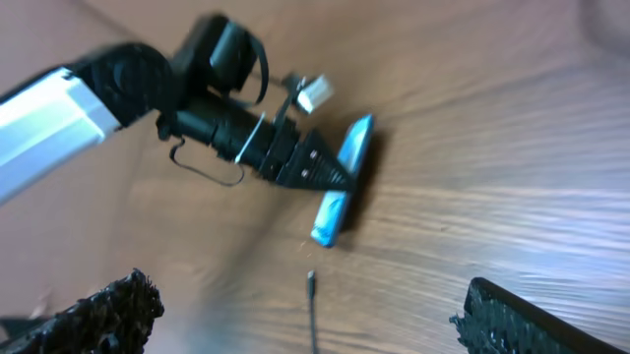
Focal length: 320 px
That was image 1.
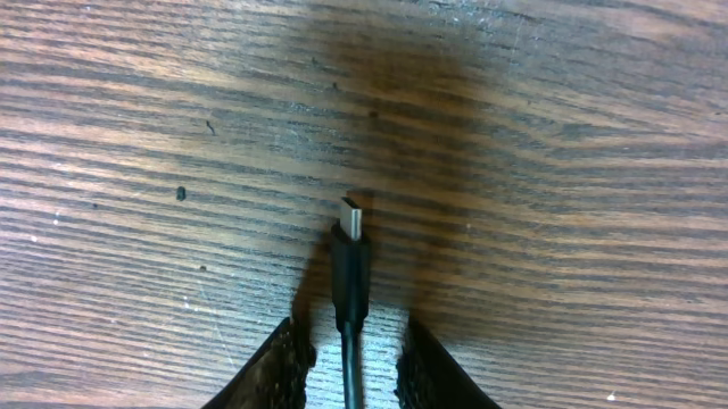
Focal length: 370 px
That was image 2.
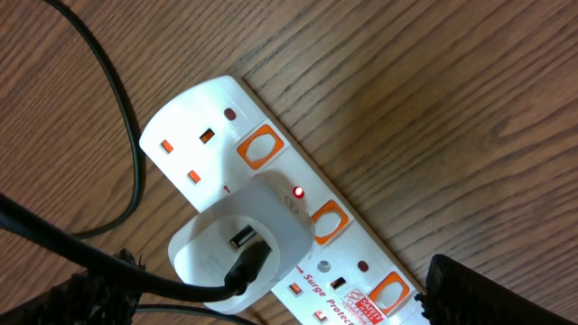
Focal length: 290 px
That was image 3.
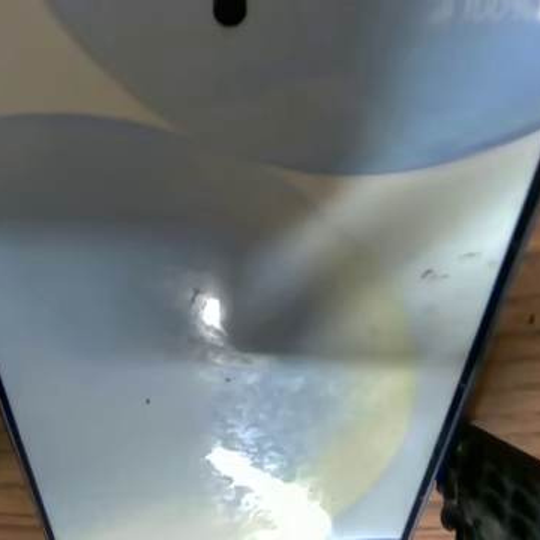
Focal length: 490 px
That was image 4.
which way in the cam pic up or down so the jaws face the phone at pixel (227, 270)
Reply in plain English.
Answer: In the picture, up.
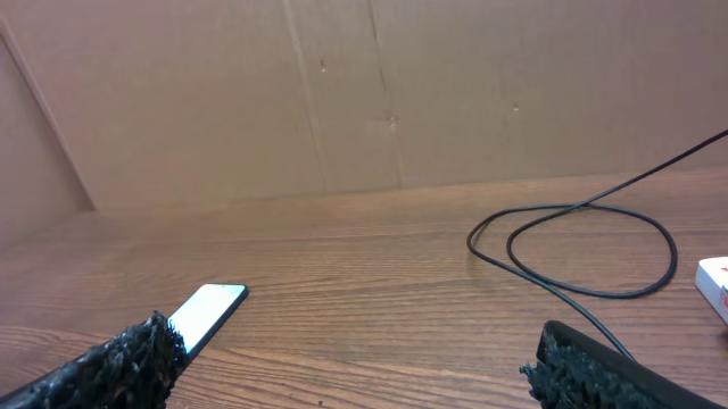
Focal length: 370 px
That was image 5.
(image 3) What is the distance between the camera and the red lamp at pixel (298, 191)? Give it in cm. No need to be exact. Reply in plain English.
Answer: The camera is 16 cm from the red lamp at pixel (298, 191).
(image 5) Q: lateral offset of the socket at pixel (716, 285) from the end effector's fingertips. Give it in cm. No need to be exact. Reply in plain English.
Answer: Probably 28 cm right.
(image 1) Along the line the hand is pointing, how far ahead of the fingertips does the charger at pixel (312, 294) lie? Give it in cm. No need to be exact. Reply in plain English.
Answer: Around 23 cm forward.
